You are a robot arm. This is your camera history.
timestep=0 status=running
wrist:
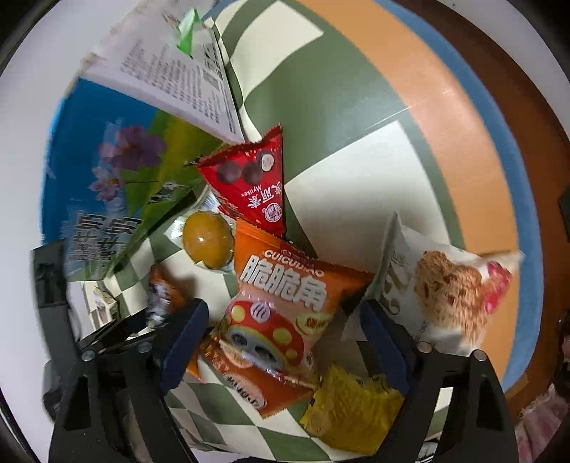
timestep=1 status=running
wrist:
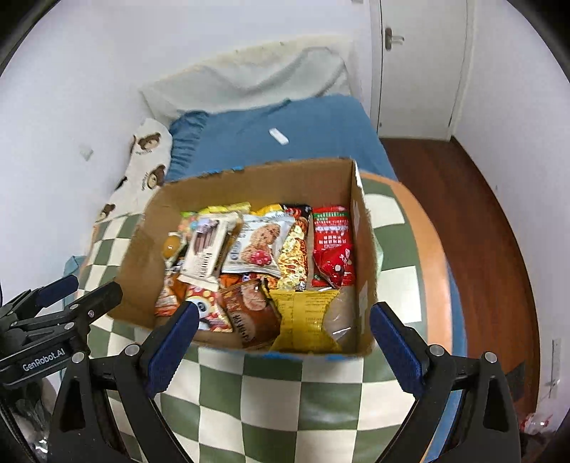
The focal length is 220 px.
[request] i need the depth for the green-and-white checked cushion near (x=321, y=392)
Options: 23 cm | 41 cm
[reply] 23 cm
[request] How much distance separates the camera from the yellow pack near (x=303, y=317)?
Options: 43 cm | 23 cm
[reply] 23 cm
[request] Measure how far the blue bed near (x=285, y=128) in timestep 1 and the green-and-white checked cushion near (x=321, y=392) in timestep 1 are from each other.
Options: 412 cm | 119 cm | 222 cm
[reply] 119 cm
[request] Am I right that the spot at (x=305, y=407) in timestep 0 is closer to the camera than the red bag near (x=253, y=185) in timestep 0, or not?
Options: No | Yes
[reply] No
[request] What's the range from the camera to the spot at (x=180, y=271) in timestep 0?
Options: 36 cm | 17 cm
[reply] 17 cm
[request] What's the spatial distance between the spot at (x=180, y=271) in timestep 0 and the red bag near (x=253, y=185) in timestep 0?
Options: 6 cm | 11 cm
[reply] 11 cm
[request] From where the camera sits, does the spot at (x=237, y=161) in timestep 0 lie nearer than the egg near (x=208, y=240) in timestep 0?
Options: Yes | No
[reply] Yes
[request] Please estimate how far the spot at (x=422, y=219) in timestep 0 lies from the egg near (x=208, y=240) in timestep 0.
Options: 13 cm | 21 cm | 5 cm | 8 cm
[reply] 13 cm
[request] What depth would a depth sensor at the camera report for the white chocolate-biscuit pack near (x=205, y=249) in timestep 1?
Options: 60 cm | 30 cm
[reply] 30 cm
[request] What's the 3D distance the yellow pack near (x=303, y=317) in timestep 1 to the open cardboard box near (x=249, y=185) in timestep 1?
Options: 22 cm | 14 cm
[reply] 22 cm
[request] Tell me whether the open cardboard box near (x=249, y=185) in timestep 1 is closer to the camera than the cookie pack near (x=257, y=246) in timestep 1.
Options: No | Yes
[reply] No
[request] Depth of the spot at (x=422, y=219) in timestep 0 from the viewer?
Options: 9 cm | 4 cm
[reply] 9 cm
